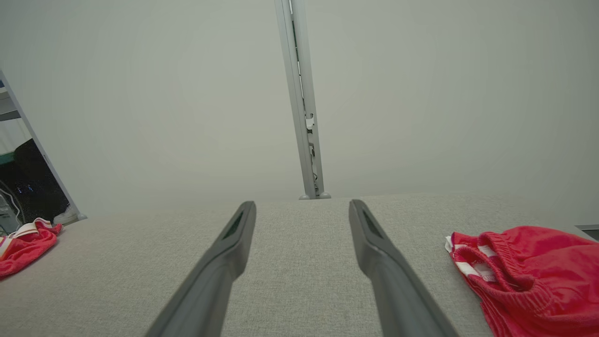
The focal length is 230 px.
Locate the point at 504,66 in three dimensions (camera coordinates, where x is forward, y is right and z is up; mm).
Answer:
(560, 521, 305)

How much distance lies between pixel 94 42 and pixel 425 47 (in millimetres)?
943

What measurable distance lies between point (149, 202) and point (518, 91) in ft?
4.033

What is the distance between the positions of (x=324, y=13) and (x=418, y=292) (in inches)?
27.45

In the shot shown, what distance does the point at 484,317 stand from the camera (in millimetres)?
200

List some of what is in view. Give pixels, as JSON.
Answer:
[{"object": "compact garment", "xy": [536, 274]}]

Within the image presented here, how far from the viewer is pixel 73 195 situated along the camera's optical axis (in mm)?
898

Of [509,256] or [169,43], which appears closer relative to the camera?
[509,256]

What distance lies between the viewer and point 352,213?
0.329 feet

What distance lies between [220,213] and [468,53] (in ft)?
2.339

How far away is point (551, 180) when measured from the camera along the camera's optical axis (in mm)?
652

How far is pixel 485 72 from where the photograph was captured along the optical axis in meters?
0.573

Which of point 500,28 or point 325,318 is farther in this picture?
point 500,28

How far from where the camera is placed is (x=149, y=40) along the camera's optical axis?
644mm

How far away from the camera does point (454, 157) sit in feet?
2.208

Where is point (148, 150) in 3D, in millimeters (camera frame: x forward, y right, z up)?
(787, -520, 128)

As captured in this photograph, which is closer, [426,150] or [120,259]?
[120,259]

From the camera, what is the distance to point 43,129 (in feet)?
2.635
